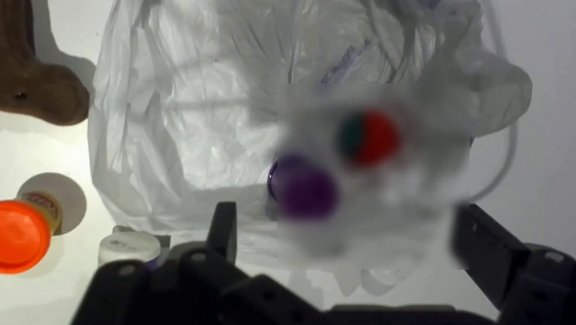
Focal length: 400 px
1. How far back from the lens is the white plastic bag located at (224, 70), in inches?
12.7in.
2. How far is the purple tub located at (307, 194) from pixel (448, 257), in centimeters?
20.4cm.
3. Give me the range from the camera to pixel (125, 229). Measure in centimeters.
33.8cm.
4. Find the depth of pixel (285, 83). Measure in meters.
0.334m.
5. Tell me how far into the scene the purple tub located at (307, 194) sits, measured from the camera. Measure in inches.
11.9in.
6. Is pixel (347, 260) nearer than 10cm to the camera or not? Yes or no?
No.
